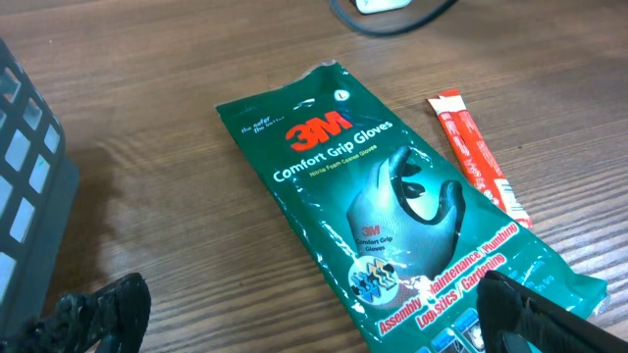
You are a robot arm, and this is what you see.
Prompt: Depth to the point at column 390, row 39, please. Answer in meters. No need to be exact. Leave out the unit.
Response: 0.40

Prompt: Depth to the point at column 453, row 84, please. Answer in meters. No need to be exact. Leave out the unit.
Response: 0.34

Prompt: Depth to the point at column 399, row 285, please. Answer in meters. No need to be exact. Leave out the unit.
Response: 0.20

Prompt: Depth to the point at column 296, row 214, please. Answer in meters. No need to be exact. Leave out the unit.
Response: 0.23

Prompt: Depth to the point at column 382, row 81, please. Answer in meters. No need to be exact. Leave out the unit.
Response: 0.35

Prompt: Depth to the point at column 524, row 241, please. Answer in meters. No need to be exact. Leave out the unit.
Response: 0.20

